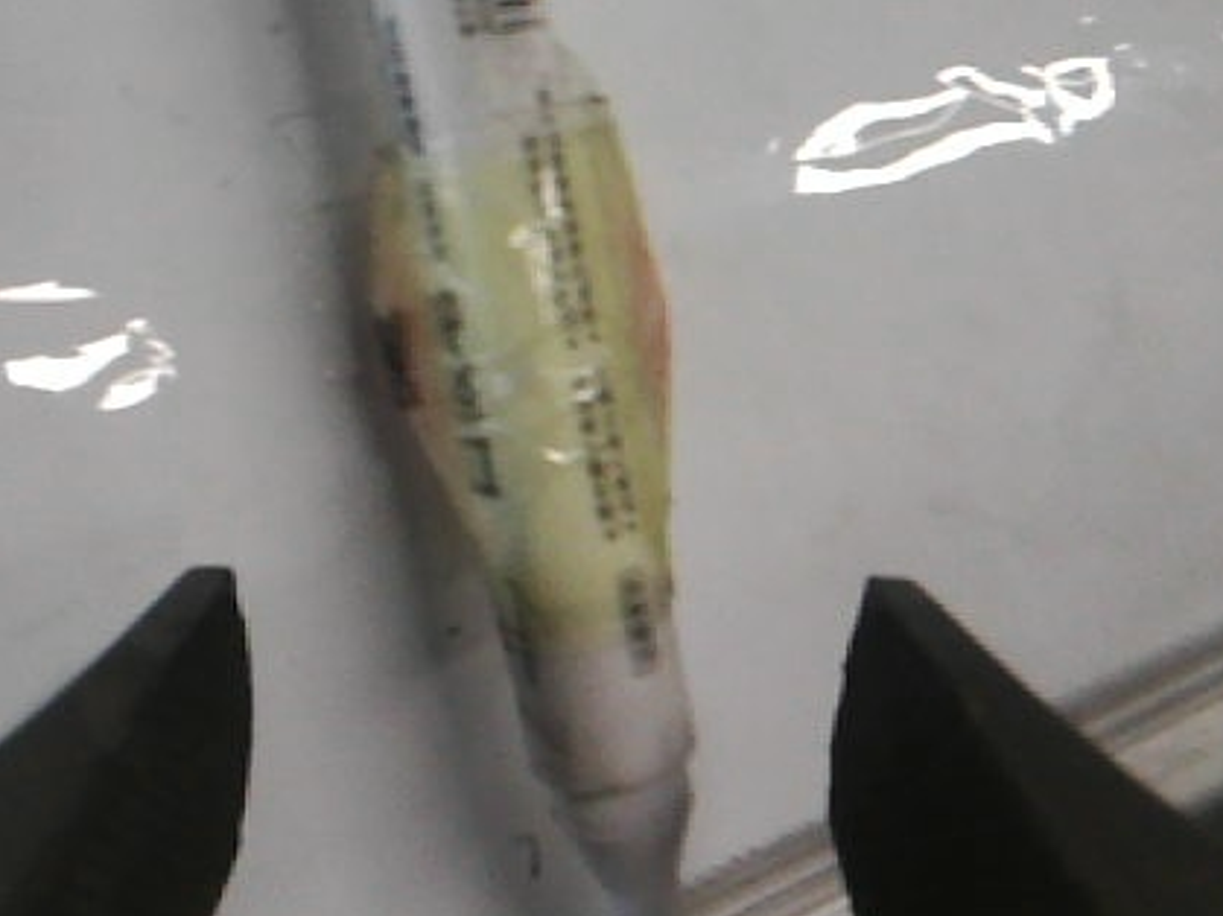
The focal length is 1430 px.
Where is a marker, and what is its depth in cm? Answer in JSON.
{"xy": [518, 307], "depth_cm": 12.2}
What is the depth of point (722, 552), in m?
0.160
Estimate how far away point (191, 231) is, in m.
0.135
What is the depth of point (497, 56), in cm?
12.2
